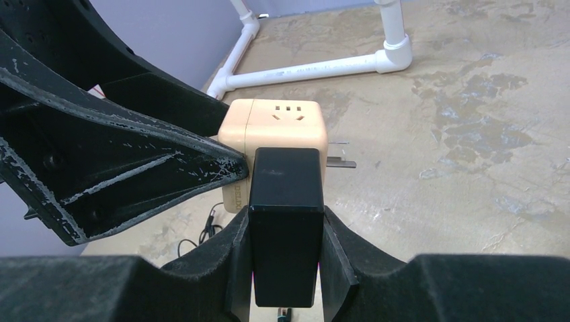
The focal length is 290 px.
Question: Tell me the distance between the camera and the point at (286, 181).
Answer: 4.9 inches

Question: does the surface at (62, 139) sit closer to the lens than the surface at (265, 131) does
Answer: Yes

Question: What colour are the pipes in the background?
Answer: They are white.

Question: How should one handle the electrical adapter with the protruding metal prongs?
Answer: It should be held by its plastic body, without touching or bending the metal prongs.

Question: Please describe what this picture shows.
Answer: The picture shows a robotic gripper beside a block-shaped electrical adapter with metal prongs, above a stained floor with pipes and a thin cable in the background.

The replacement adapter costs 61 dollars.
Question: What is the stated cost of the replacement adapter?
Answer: The stated cost of the replacement adapter is 61 dollars.

